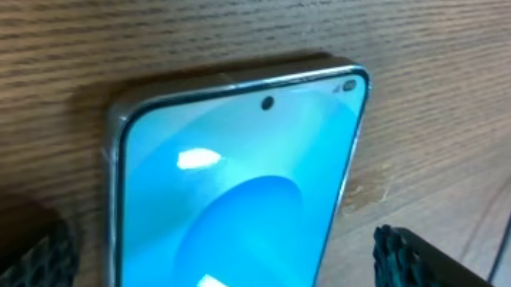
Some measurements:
**Question:** How much reach is still needed along the approach axis to get level with the phone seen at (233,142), in centimeters? Answer in JSON.
**Answer:** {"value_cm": 1.5}

**Question:** For the fingers to point straight at the phone, how much horizontal and vertical travel is needed, in centimeters? Answer in JSON. Positive means right and down.
**Answer:** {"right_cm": 0.2, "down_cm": -1.6}

